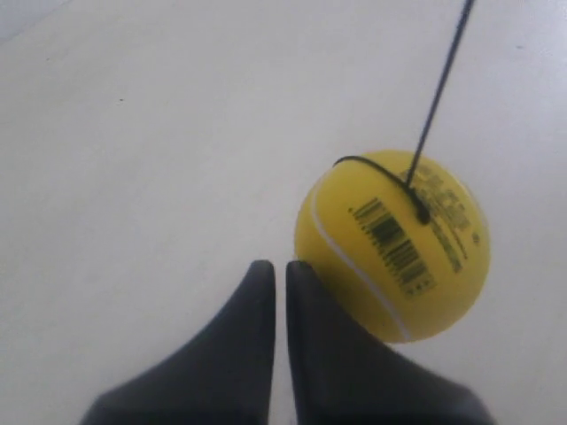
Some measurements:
The spot at pixel (x=538, y=218) and the spot at pixel (x=151, y=32): which one is nearer to the camera? Reply in plain English. -> Closer: the spot at pixel (x=538, y=218)
Depth check: which is nearer the camera, the spot at pixel (x=13, y=339) or the spot at pixel (x=209, y=99)? Reply in plain English. -> The spot at pixel (x=13, y=339), by the look of it.
I need to know if the spot at pixel (x=92, y=368) is closer than 10 cm to the camera. -> no
How far is the spot at pixel (x=114, y=153) from me, looking through this camera, in cm? Reply in plain English. -> Around 31.3 cm.
